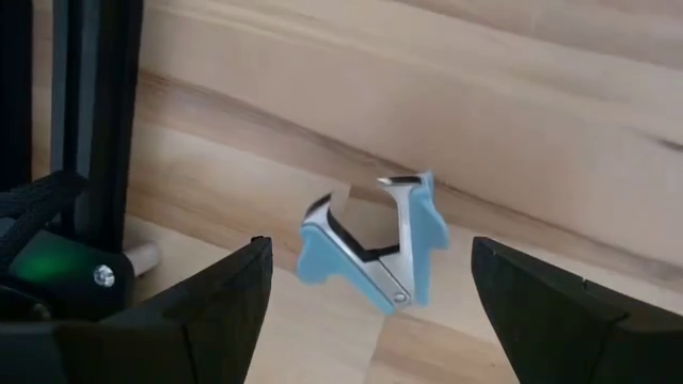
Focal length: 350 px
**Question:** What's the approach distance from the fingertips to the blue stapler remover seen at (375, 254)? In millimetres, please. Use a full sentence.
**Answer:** Measured along the approach axis, the fingertips are short of the blue stapler remover seen at (375, 254) by 12 mm.

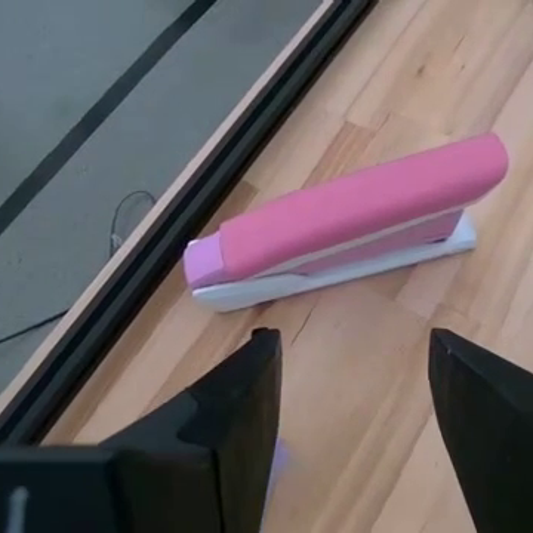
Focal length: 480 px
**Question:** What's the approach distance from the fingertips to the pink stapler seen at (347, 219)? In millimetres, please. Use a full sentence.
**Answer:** Measured along the approach axis, the fingertips are short of the pink stapler seen at (347, 219) by 130 mm.

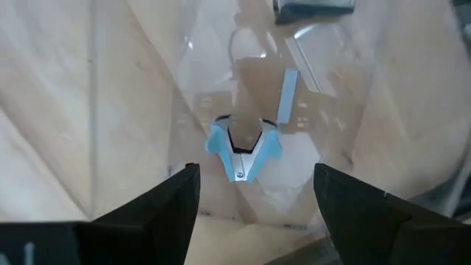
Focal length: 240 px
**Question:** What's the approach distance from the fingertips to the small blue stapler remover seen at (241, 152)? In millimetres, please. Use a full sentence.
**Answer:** Measured along the approach axis, the fingertips are short of the small blue stapler remover seen at (241, 152) by 64 mm.

